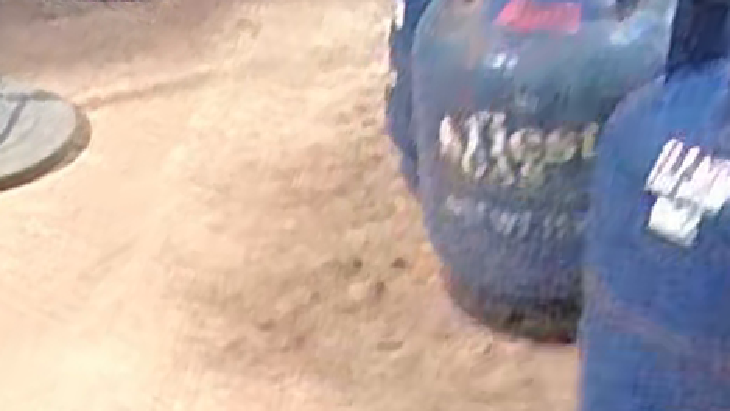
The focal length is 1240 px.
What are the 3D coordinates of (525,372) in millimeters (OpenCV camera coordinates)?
(188, 201, 1535)

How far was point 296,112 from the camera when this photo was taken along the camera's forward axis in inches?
80.61

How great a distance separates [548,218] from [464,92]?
174 mm

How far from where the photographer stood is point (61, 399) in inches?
52.41

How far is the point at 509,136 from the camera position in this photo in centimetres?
137.5

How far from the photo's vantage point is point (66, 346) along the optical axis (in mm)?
1444

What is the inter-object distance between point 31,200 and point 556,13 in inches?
32.55

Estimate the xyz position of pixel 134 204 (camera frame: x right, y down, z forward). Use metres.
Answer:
(-0.345, -0.001, 1.833)

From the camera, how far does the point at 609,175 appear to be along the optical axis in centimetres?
134.9

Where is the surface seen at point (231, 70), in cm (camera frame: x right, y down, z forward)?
(-24.8, -25.0, 228.4)

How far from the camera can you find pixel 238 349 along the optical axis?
146.6 cm

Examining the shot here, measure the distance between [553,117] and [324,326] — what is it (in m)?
0.39

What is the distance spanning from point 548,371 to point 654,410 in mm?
276

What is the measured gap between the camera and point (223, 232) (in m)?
1.79

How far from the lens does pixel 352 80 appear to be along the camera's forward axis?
2160 millimetres

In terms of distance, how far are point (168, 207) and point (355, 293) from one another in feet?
1.17

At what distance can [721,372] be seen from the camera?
3.972 ft

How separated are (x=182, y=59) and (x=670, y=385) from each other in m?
1.32
